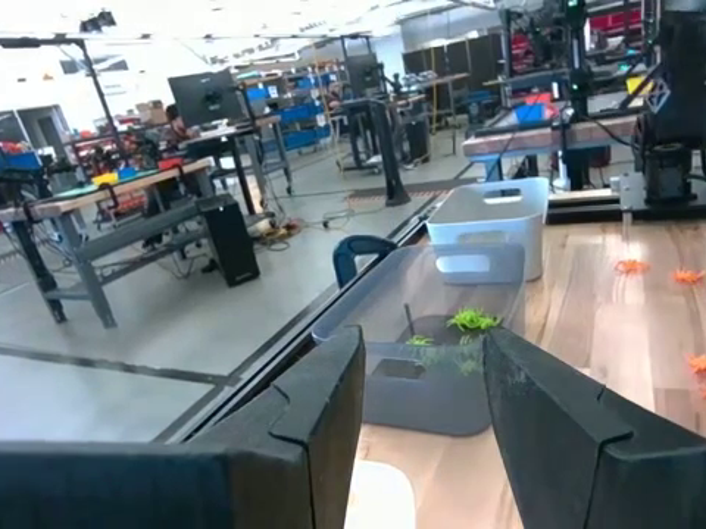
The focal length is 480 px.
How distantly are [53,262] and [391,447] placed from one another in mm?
3932

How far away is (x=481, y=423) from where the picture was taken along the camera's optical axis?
1.095 feet

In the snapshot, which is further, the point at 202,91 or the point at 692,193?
the point at 202,91

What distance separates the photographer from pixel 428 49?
5053mm

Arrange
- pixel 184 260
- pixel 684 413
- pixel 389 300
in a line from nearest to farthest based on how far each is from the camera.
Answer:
pixel 684 413 → pixel 389 300 → pixel 184 260

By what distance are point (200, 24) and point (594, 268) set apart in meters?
5.072

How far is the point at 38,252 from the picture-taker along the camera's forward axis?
11.406ft

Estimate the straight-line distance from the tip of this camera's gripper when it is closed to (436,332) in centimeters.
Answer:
38.6

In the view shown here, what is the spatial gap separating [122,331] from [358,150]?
3285mm

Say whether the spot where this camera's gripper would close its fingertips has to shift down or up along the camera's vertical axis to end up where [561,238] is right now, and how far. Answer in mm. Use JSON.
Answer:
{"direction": "up", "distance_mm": 56}

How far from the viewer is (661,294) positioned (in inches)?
17.82

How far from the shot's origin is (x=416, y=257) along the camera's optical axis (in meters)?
0.563

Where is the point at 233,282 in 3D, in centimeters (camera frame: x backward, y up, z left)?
(-356.0, -13.5, 87.1)

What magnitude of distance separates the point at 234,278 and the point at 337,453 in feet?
11.794

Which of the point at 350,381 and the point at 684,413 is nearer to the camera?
the point at 350,381

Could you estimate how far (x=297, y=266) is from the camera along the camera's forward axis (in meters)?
3.601

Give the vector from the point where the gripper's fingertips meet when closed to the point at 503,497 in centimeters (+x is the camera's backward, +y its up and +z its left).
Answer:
(-17.5, -12.3, -7.5)

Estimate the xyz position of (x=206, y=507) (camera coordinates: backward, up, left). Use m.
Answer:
(-0.036, -0.018, 0.011)

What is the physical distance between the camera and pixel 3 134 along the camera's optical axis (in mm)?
3668

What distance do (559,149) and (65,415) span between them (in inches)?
95.49

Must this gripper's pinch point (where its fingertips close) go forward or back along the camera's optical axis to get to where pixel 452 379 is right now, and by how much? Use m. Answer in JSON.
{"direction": "forward", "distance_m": 0.210}

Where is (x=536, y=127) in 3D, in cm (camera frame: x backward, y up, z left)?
(-169.6, 50.2, -66.9)

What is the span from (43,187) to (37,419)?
156.4cm

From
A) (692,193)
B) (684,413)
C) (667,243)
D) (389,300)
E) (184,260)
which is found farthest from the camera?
(184,260)

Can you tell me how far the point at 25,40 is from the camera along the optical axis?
3.391m

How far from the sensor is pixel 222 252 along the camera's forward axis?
3501 mm

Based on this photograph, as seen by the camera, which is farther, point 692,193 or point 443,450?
point 692,193
